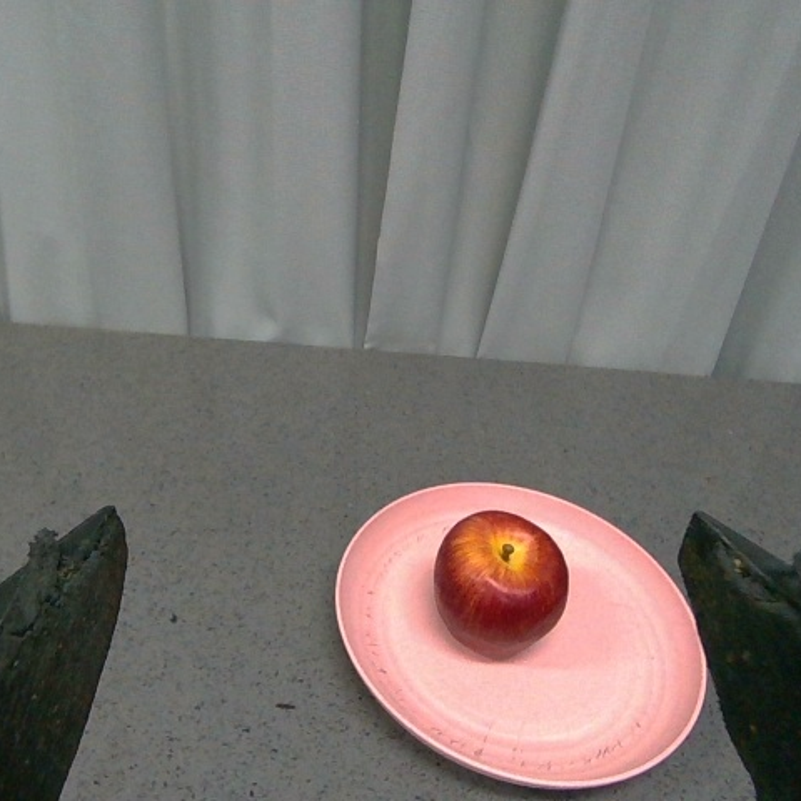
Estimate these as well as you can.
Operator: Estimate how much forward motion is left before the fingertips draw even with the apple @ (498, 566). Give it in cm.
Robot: 20.9 cm more.
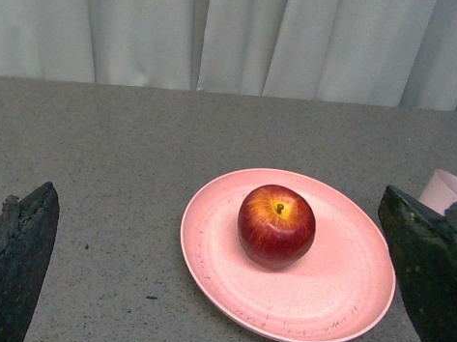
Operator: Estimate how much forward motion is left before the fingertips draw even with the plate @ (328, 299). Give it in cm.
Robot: 16.7 cm more.
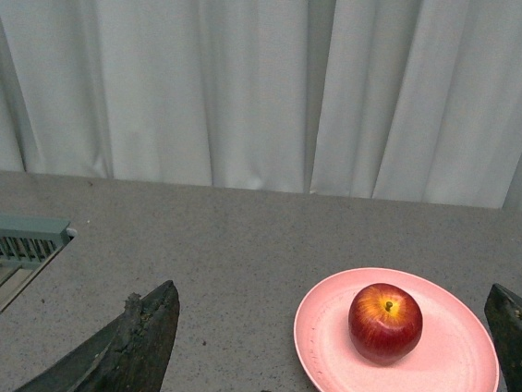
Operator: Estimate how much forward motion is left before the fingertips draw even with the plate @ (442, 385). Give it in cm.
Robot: 17.5 cm more.
